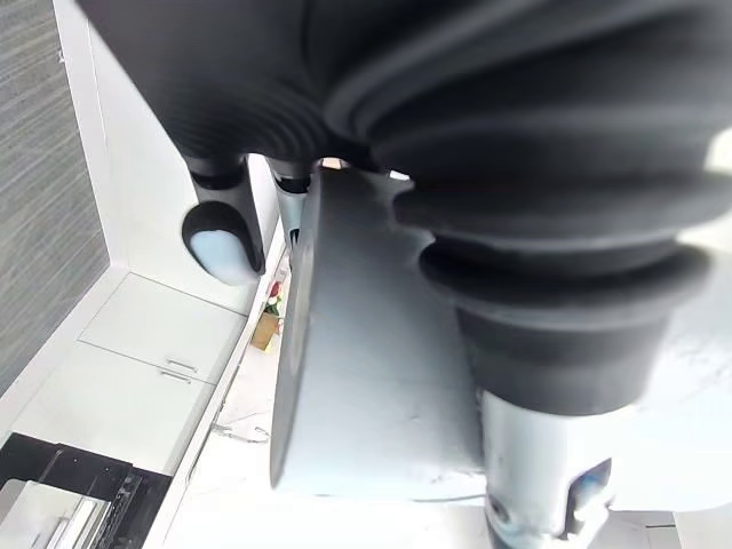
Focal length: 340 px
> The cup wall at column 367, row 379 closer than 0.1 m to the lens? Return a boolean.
true
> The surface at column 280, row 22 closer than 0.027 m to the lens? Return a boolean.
false
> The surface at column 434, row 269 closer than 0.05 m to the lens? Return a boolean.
false
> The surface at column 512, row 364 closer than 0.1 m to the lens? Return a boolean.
true
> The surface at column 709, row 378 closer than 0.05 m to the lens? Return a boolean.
false
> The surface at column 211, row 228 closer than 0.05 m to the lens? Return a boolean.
false
